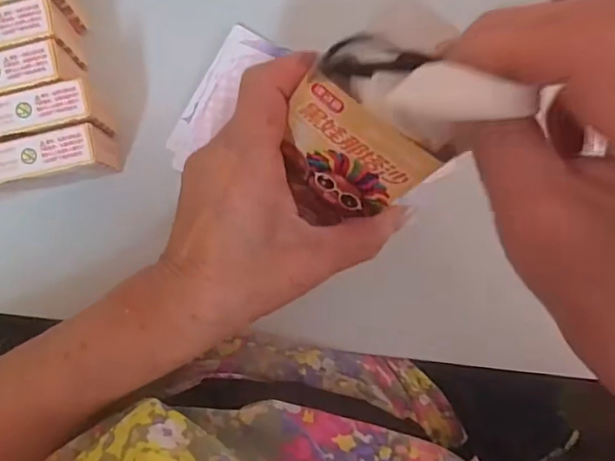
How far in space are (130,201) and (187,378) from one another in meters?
0.12

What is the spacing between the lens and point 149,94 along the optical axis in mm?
310

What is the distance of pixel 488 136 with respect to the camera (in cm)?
18.2

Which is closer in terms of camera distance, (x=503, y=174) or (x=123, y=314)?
(x=503, y=174)

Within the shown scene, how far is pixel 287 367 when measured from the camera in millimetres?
295

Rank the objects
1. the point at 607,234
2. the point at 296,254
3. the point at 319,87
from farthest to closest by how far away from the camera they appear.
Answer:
the point at 296,254
the point at 319,87
the point at 607,234

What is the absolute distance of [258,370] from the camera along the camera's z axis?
28.9 cm

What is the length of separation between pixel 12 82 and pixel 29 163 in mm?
43

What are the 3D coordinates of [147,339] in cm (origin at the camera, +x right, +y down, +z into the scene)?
(-7.5, 5.1, 23.0)

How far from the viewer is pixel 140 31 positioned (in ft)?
1.00

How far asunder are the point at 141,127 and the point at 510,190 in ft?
0.72

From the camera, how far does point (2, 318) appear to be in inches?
15.93

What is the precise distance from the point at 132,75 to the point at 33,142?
0.294 feet

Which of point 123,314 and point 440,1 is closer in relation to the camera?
point 123,314

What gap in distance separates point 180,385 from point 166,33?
0.21m

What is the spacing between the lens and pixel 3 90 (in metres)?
0.24

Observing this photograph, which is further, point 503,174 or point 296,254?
point 296,254

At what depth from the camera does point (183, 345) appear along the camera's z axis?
0.765 feet

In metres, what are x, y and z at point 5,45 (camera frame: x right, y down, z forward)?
(-0.154, -0.094, 0.236)

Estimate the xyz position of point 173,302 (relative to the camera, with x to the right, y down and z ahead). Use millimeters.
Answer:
(-63, 33, 228)

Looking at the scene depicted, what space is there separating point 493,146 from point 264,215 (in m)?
0.09

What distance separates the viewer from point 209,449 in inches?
8.57

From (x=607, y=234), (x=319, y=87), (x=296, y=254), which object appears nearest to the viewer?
(x=607, y=234)
